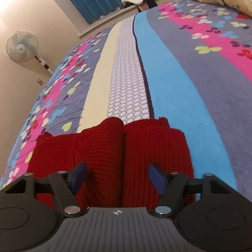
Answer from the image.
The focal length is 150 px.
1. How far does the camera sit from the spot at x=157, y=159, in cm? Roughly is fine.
About 15 centimeters
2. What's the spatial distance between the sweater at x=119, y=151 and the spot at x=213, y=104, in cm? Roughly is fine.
About 19 centimeters
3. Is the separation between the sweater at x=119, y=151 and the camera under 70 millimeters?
No
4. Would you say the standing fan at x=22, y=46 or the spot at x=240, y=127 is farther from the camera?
The standing fan at x=22, y=46
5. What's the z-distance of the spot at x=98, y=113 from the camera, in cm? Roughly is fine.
About 39 centimeters
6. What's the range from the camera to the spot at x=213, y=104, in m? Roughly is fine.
About 0.24 meters
